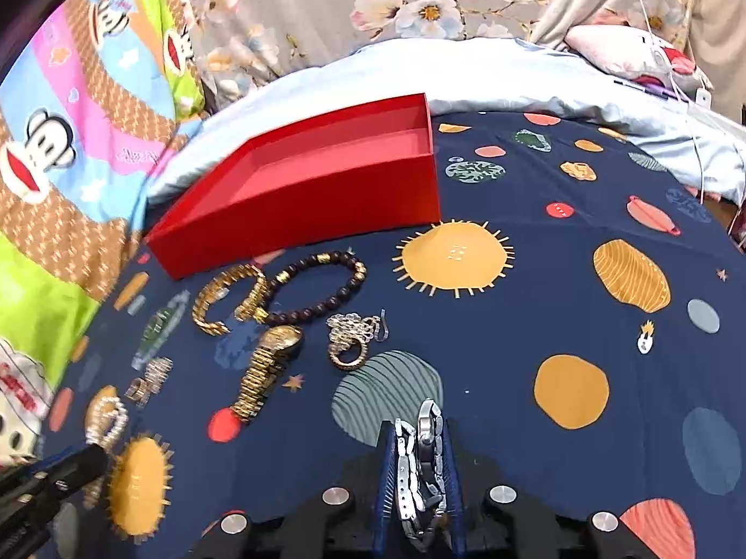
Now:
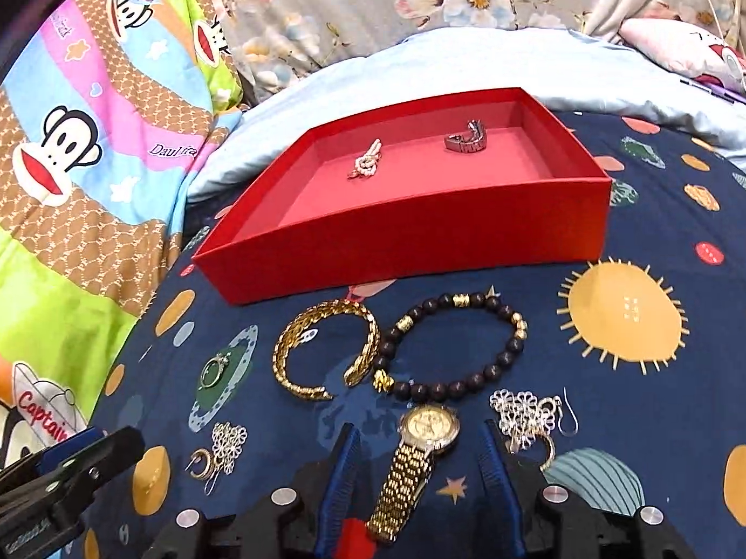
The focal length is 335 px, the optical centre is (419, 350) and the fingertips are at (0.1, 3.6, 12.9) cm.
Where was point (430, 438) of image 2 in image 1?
[278, 343]
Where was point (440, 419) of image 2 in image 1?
[288, 331]
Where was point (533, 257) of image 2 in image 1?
[384, 223]
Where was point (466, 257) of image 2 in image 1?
[333, 227]
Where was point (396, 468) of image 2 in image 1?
[252, 364]
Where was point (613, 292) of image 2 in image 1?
[444, 243]
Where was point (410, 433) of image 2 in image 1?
[264, 340]
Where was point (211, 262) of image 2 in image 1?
[156, 244]
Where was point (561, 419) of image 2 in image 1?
[377, 331]
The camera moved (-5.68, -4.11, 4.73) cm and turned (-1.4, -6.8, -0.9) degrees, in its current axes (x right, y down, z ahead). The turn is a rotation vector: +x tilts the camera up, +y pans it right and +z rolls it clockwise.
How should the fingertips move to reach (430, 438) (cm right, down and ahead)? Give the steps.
Match in image 1: (278, 343)
Lens distortion: too large to triangulate
Depth by eye ≈ 12.0 cm
Right of the camera = (x - centre x) × depth / focal length = (430 - 419) × 12.0 / 335 = 0.4 cm
Down from the camera = (y - centre y) × depth / focal length = (438 - 350) × 12.0 / 335 = 3.2 cm
Offset = (right, down, depth) - fingertips = (0.4, 3.2, 12.0) - (0.1, 3.6, 12.9) = (0.3, -0.4, -0.9) cm
Between the fingers? yes
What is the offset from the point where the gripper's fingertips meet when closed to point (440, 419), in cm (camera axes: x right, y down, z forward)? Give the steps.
Match in image 1: (288, 331)
Lens distortion: too large to triangulate
Depth by eye ≈ 12.7 cm
Right of the camera = (x - centre x) × depth / focal length = (440 - 419) × 12.7 / 335 = 0.8 cm
Down from the camera = (y - centre y) × depth / focal length = (419 - 350) × 12.7 / 335 = 2.6 cm
Offset = (right, down, depth) - fingertips = (0.8, 2.6, 12.7) - (0.1, 3.6, 12.9) = (0.7, -1.0, -0.2) cm
Between the fingers? maybe
